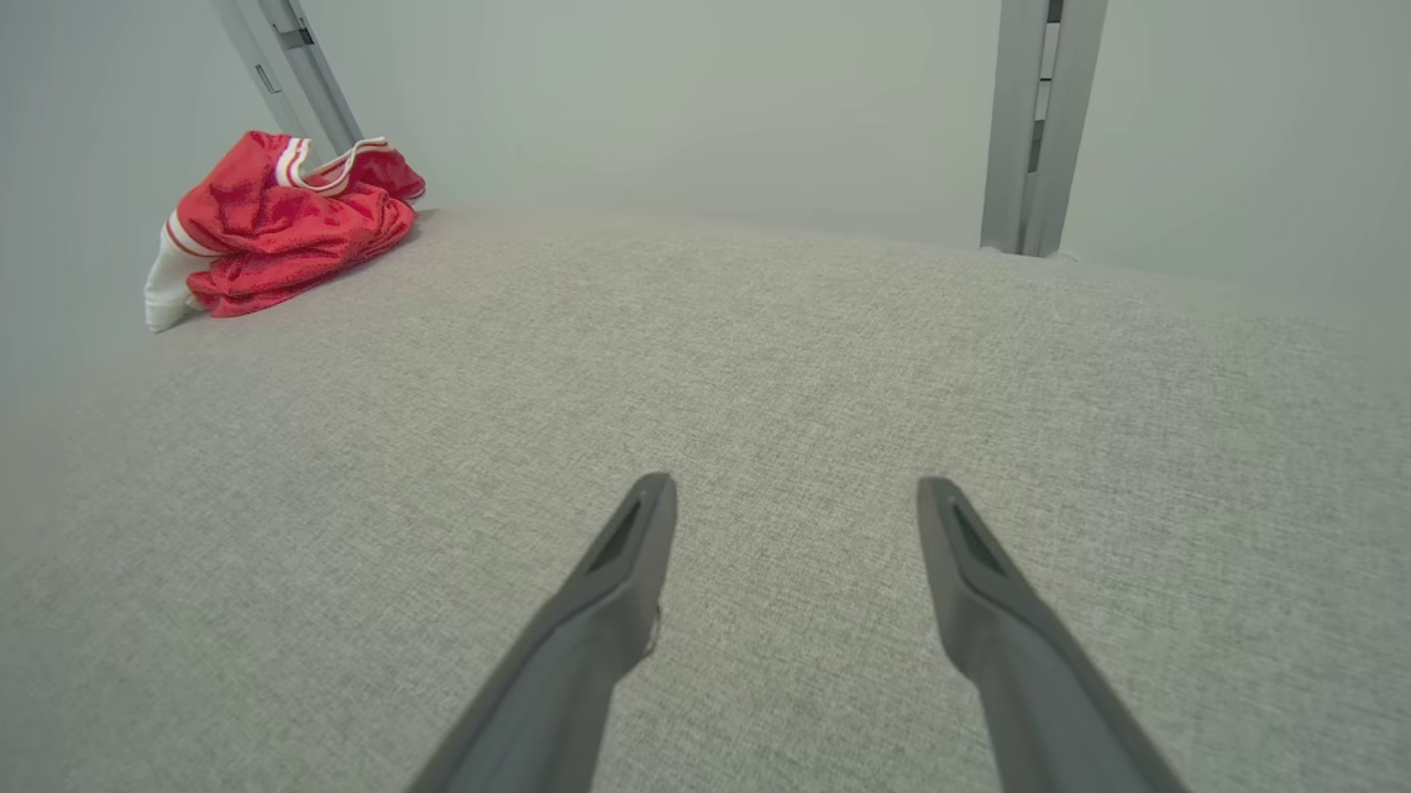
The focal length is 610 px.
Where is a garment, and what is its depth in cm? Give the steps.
Location: (272, 226)
Endpoints: (149, 274), (398, 151)
Size in the image = √((398 - 149)² + (274 - 151)²) = 278 px
Real size ≈ 18.8 cm
Distance = focal length · real size / size in the image = 610 · 18.8 / 278 = 41.3 cm
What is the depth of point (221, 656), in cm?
18.5
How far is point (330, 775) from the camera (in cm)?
15.3
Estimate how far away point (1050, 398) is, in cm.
21.7
